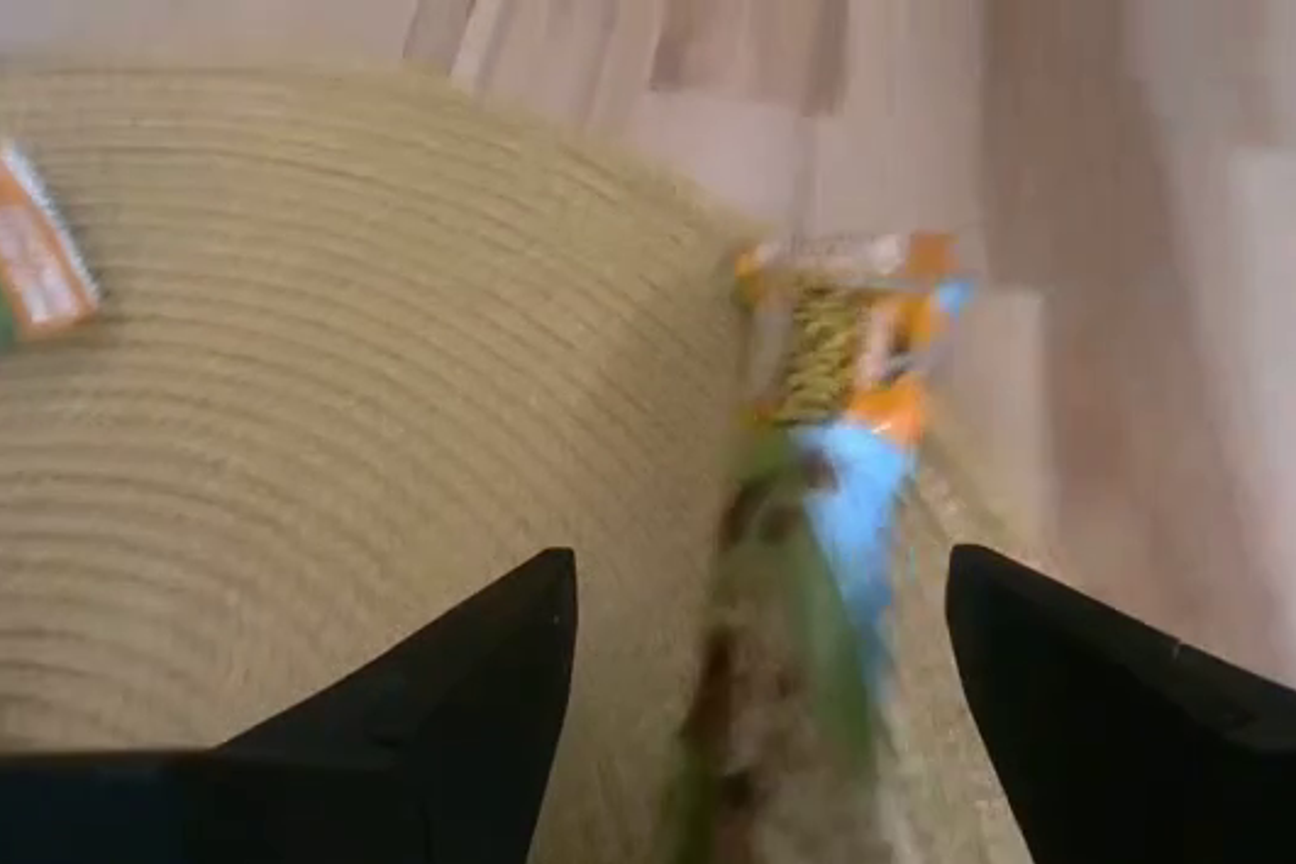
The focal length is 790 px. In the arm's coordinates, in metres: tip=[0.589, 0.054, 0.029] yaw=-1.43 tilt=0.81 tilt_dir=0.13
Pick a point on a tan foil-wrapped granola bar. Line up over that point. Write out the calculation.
Tan foil-wrapped granola bar: pixel (833, 440)
Spot straight below the gripper: (767, 577)
Gap right in the image ~ 0.010 m
Gap up in the image ~ 0.021 m
Image right, in the arm's axes = (cos(yaw), sin(yaw)) = (cos(-1.43), sin(-1.43)) = (0.140, -0.990)
Image up, in the arm's axes = (-sin(yaw), cos(yaw)) = (0.990, 0.140)
Move = gap right * image right + gap up * image up = 0.010 * (0.140, -0.990) + 0.021 * (0.990, 0.140) = (0.022, -0.007) m
New position = tip + move = (0.589, 0.054) + (0.022, -0.007) = (0.611, 0.047) m
Distance to move = sqrt(0.022**2 + (-0.007)**2) = 0.023 m
Lined up already (within 0.02 m)? 0.023 >= 0.02, so no
